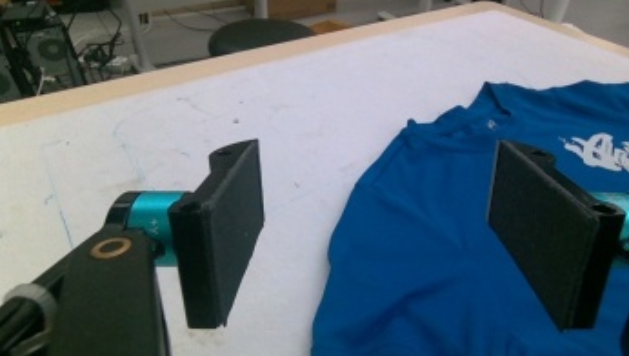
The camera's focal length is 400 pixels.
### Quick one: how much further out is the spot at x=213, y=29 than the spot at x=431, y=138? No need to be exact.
About 183 cm.

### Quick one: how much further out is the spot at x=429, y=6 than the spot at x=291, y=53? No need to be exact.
About 164 cm.

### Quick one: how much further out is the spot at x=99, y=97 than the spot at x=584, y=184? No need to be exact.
About 9 cm.

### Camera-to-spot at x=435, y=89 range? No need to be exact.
Estimated at 42 cm.

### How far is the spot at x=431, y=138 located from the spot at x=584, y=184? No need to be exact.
Just about 13 cm.

